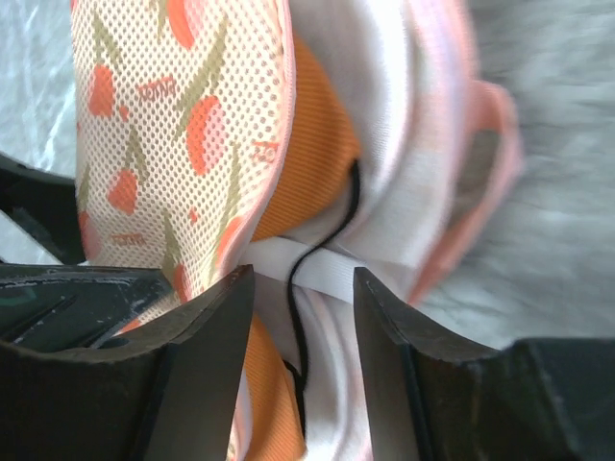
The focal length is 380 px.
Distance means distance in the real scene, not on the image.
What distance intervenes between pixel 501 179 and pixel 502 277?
3.9 centimetres

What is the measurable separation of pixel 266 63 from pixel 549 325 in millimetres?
140

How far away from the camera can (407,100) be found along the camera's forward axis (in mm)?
137

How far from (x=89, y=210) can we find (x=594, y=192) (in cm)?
21.4

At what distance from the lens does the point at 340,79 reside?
15.2 cm

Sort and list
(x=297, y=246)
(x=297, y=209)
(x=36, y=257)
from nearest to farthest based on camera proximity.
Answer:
(x=297, y=209) < (x=297, y=246) < (x=36, y=257)

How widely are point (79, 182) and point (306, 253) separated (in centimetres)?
11.9

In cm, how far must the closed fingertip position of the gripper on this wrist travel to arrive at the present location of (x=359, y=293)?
3.1

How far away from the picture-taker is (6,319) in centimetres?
14.1

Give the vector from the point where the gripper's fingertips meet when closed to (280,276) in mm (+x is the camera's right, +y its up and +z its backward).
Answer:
(-12, -5, -38)

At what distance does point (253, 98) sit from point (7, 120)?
14.28 inches

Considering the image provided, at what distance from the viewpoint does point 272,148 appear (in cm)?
12.6

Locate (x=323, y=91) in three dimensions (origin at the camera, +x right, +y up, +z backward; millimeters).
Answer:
(3, 51, -141)

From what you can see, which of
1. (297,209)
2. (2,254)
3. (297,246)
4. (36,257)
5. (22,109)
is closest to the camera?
(297,209)

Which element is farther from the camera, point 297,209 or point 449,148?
point 297,209

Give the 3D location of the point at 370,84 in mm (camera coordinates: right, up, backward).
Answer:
(21, 55, -145)

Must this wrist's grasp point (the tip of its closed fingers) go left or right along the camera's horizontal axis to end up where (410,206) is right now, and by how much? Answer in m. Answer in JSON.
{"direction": "right", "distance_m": 0.044}

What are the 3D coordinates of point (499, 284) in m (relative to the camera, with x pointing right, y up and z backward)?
(0.073, -0.022, -0.150)

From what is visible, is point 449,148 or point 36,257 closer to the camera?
point 449,148

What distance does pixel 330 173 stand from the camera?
0.151 metres

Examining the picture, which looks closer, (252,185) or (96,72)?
(252,185)

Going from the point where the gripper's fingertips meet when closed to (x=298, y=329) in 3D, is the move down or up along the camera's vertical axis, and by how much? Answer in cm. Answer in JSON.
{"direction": "down", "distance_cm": 3.4}

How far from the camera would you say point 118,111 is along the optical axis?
6.41 inches

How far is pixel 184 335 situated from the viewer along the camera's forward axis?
8.1 centimetres

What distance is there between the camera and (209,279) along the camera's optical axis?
0.490 ft

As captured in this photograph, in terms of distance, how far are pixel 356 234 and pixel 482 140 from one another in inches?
2.47

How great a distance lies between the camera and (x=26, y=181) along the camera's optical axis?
0.209 m
